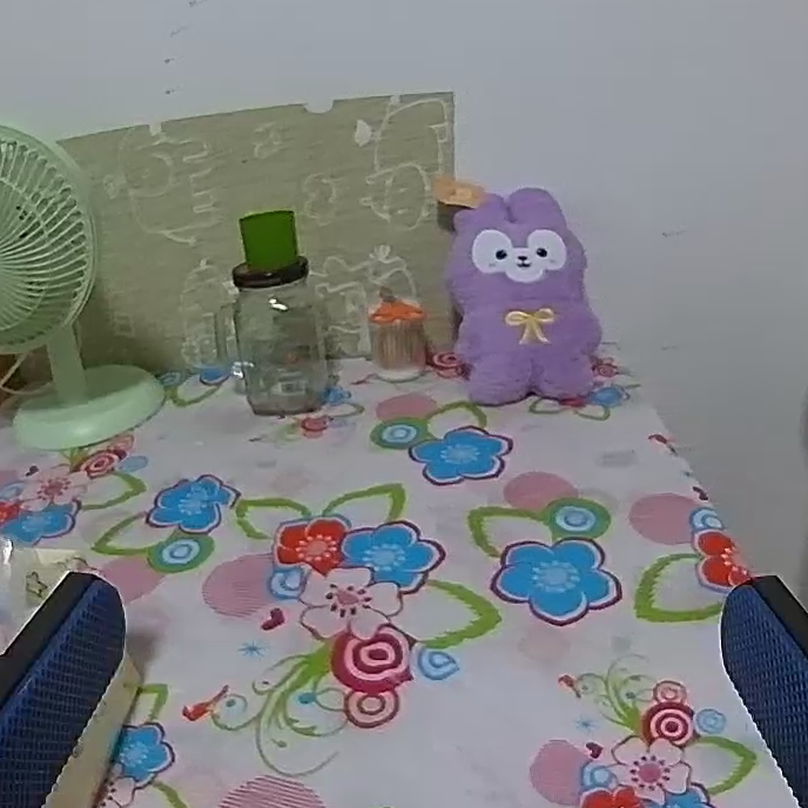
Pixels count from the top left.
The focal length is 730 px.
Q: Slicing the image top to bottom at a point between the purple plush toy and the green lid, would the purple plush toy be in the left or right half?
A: right
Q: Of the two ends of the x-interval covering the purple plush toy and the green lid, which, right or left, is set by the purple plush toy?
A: right
